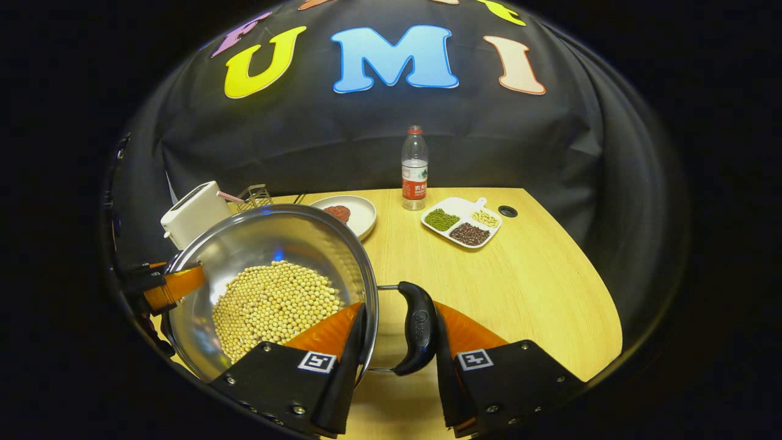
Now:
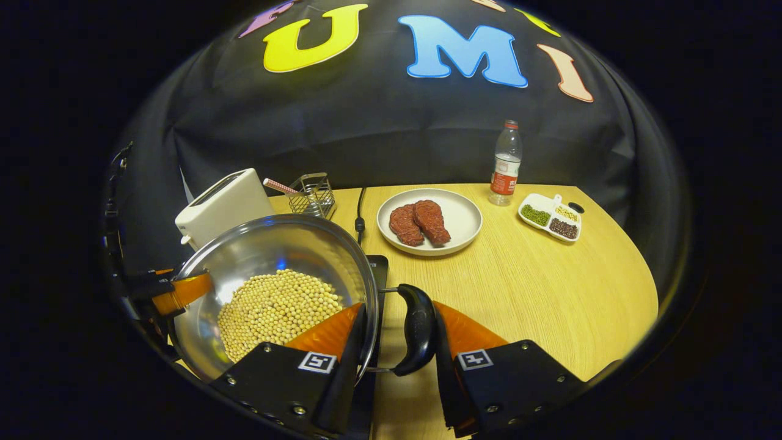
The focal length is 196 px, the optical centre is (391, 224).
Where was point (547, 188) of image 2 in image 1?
[478, 191]
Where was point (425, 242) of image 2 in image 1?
hidden
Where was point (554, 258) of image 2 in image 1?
[445, 264]
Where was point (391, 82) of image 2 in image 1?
[321, 99]
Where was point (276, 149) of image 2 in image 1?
[238, 161]
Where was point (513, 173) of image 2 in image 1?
[418, 179]
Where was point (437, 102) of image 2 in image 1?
[358, 115]
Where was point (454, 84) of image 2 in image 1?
[377, 94]
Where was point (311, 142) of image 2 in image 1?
[262, 156]
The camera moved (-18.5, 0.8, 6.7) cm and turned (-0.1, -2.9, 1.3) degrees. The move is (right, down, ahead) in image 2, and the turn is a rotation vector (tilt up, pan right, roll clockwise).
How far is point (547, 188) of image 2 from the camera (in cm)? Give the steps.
In image 1: (478, 191)
Lens distortion: too large to triangulate
Depth ~ 46.3 cm
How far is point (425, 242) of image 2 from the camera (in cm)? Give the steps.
In image 1: hidden, so can't triangulate
Depth ~ 34.3 cm
